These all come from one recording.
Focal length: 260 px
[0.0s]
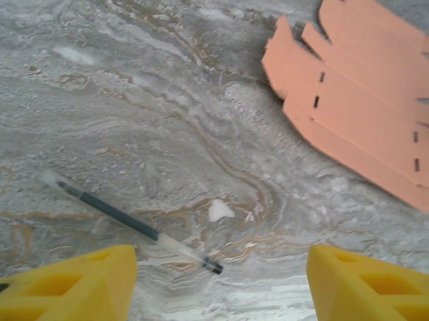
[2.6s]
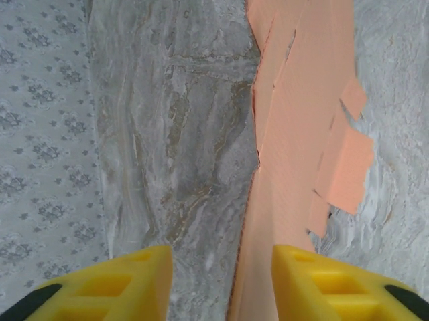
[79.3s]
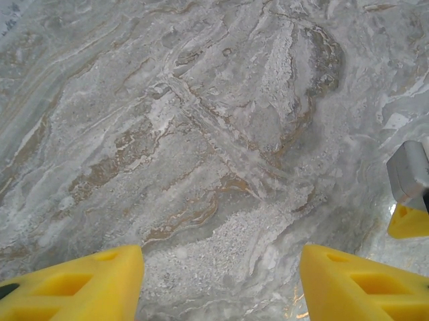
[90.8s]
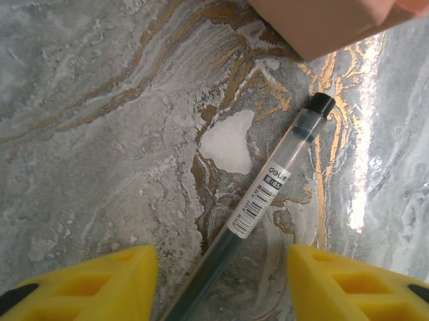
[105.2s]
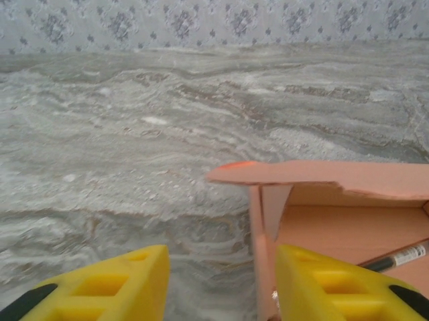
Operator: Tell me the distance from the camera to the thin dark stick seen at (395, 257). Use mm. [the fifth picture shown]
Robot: 186 mm
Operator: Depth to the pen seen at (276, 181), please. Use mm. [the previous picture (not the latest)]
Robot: 83 mm
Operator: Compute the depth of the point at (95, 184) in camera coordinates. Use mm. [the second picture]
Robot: 586 mm
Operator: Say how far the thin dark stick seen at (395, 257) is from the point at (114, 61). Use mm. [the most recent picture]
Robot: 466 mm
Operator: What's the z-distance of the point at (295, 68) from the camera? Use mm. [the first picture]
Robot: 304 mm
